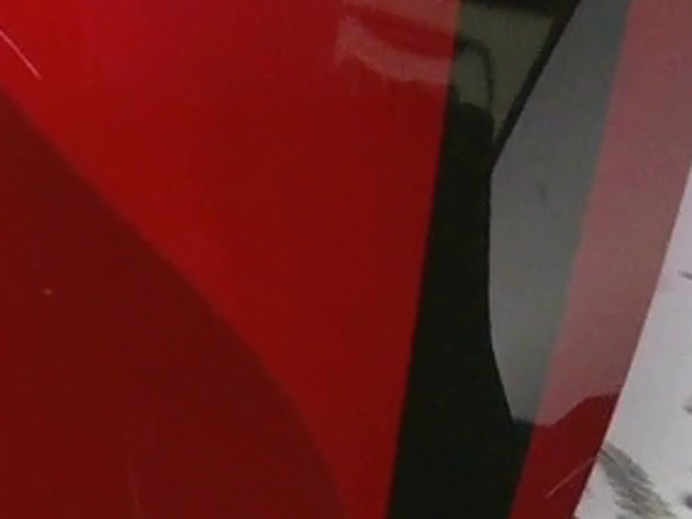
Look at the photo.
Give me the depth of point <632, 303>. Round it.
8 cm

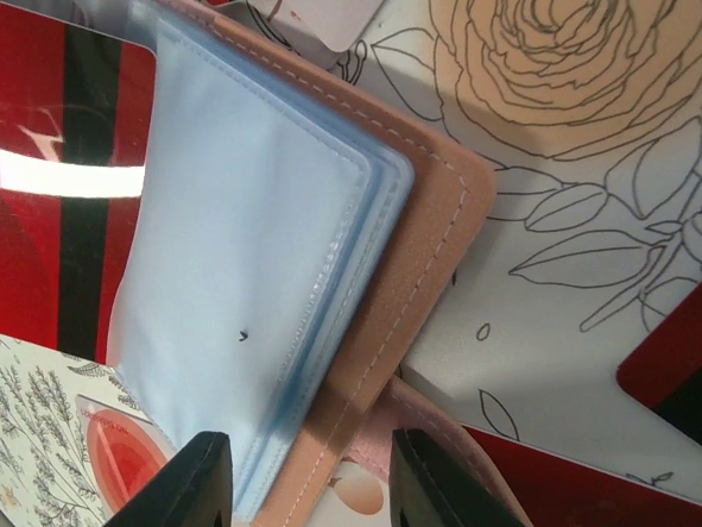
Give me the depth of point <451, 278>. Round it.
8 cm

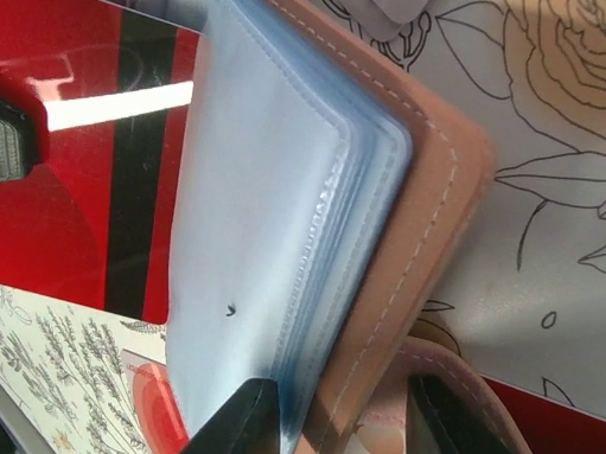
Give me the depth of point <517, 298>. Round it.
8 cm

